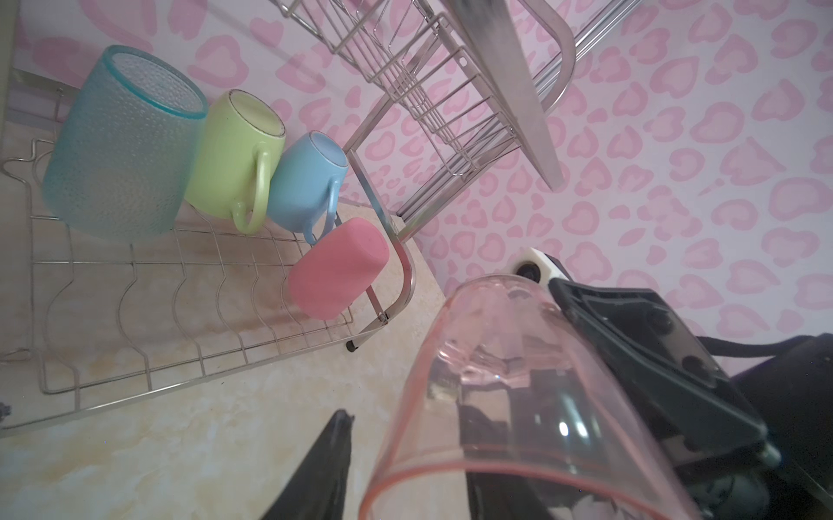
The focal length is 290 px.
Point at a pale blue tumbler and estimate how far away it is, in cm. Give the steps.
Position in the image: (122, 144)
Edges: (94, 235), (161, 60)
Size in pixels = sqrt((161 - 94)**2 + (235 - 60)**2) = 187 px
Physical size ~ 13.0 cm
Depth = focal length * physical size / size in pixels = 290 * 13.0 / 187 = 20.2 cm
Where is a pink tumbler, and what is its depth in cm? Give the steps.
Position in the image: (337, 270)
Edges: (298, 306), (380, 232)
Size in pixels = sqrt((380 - 298)**2 + (306 - 232)**2) = 110 px
Physical size ~ 11.9 cm
Depth = focal length * physical size / size in pixels = 290 * 11.9 / 110 = 31.4 cm
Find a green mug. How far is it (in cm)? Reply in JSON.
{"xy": [234, 148], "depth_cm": 27.0}
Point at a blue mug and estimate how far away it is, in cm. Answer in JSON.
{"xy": [306, 184], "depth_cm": 34.3}
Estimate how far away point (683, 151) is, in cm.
56.3
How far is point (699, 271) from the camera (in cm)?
55.2
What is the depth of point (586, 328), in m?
0.105
